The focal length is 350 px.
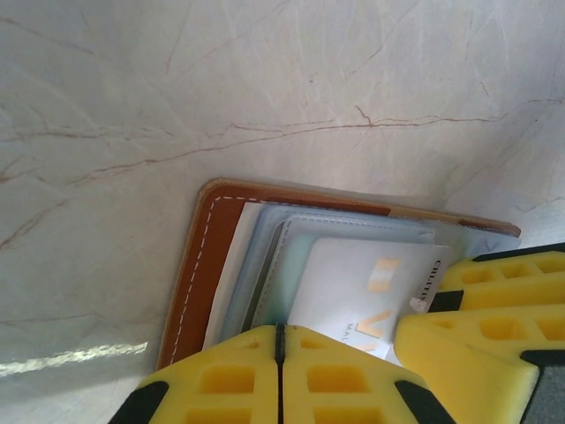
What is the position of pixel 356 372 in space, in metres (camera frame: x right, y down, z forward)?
(0.015, 0.031, 0.068)

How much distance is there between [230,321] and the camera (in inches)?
3.36

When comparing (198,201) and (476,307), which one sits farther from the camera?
(476,307)

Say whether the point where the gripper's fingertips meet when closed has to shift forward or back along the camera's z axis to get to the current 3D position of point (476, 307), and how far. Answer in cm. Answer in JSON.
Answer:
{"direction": "forward", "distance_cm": 2.0}

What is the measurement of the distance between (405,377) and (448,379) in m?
0.044

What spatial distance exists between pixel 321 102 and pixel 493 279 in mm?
90

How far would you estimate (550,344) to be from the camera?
8.3cm

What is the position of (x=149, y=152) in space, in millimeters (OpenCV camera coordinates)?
(-23, -11, 63)

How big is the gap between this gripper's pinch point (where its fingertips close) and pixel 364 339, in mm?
33

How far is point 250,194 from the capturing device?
7.5 cm

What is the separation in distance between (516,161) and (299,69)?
11.0 centimetres

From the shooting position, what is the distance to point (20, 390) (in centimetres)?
7.2

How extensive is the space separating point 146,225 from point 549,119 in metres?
0.150

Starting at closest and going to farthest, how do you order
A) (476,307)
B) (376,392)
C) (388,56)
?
(376,392) < (388,56) < (476,307)

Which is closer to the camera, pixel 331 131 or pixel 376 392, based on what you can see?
pixel 376 392

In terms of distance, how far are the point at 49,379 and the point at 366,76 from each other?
0.319ft

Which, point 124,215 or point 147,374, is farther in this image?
point 147,374

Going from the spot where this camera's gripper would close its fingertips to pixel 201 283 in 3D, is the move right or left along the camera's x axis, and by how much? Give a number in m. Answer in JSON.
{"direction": "left", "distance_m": 0.018}

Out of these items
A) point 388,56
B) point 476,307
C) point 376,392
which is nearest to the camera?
point 376,392

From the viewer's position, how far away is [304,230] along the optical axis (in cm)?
8.1

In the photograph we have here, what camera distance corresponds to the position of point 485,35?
9.3 cm

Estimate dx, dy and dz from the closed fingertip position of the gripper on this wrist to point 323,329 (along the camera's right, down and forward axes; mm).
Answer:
(12, -2, 6)

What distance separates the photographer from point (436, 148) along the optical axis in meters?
0.105

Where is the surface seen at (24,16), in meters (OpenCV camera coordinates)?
(-0.034, -0.027, 0.046)

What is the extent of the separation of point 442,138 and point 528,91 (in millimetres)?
41

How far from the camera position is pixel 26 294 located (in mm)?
64

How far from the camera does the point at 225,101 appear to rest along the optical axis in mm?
66
